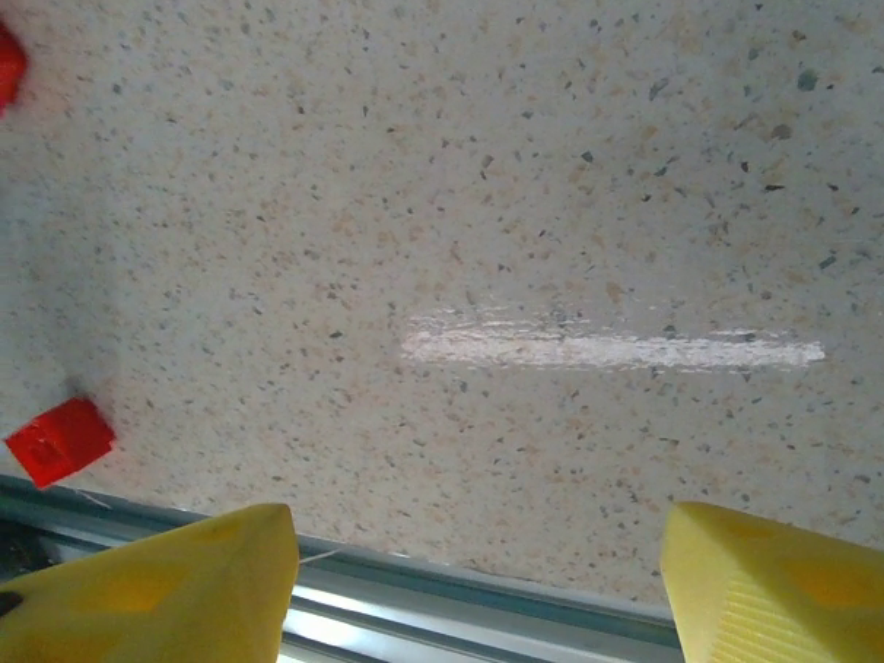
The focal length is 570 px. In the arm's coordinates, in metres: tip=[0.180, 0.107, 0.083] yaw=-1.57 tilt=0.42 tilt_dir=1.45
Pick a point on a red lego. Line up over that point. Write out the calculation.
Red lego: at (69, 435)
Where the gripper would land: (587, 342)
Error right in the image ≈ -0.238 m
Error up in the image ≈ -0.086 m
Image right, in the arm's axes = (cos(yaw), sin(yaw)) = (cos(-1.57), sin(-1.57)) = (0.001, -1.000)
Image up, in the arm's axes = (-sin(yaw), cos(yaw)) = (1.000, 0.001)
Move = error right × image right + error up × image up = -0.238 × (0.001, -1.000) + (-0.086) × (1.000, 0.001) = (-0.086, 0.238) m
Goal = tip + move = (0.180, 0.107) + (-0.086, 0.238) = (0.094, 0.345) m
Distance to move = √((-0.086)² + 0.238²) = 0.253 m
Already lined up (within 0.02 m)? 0.253 ≥ 0.02, so no
